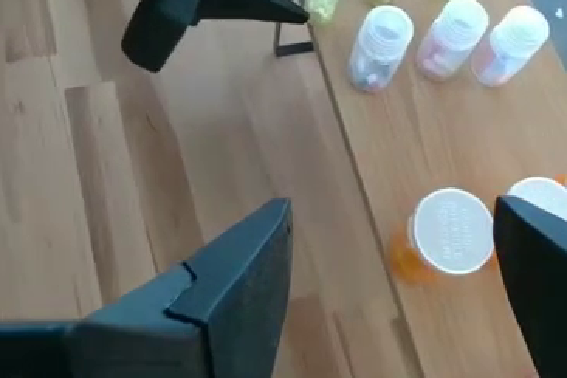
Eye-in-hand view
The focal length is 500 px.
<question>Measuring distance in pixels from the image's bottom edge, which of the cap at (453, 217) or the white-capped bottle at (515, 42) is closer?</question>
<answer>the cap</answer>
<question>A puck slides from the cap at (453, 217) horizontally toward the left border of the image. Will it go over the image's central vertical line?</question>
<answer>yes</answer>
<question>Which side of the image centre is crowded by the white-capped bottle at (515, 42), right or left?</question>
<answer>right</answer>
